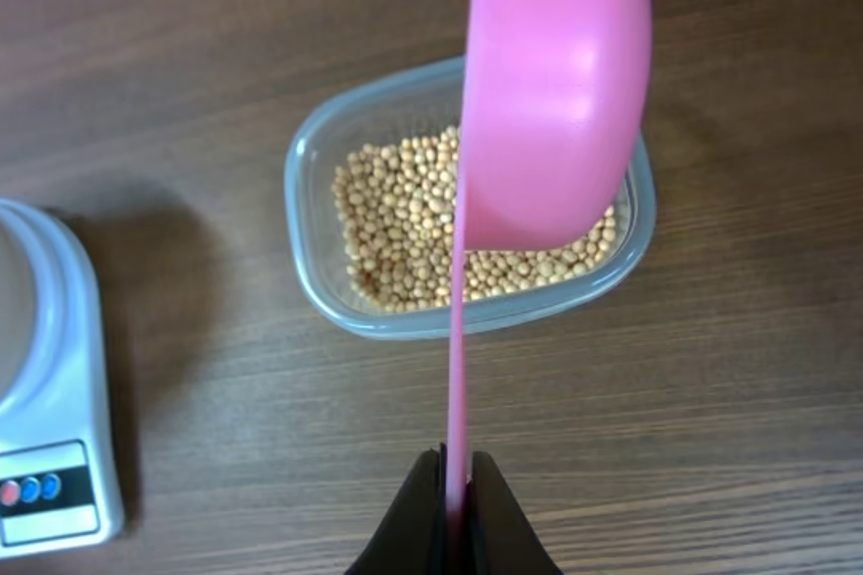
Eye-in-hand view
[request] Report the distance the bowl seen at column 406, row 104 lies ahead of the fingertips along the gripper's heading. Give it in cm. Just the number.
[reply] 18.9
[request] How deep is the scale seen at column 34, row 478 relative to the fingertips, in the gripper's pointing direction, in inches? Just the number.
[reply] 6.1
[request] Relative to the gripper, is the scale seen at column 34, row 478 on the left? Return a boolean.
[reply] true
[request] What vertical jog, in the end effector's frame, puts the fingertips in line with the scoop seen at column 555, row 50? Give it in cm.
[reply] up 7.1
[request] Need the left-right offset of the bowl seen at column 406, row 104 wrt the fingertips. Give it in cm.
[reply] left 2.5
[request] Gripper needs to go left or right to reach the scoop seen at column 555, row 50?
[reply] right
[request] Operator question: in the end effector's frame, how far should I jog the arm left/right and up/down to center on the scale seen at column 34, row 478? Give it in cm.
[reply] left 25.1; down 15.8
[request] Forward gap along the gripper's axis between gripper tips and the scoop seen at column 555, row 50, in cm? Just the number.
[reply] 3.8
